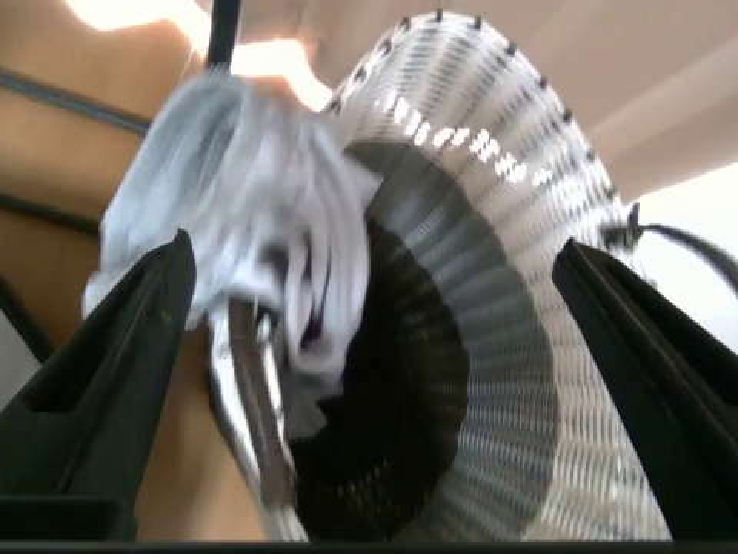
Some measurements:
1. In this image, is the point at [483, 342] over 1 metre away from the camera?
No
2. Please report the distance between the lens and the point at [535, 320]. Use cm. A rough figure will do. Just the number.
53
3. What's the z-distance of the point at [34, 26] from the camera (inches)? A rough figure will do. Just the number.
25
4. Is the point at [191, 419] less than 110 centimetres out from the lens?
Yes
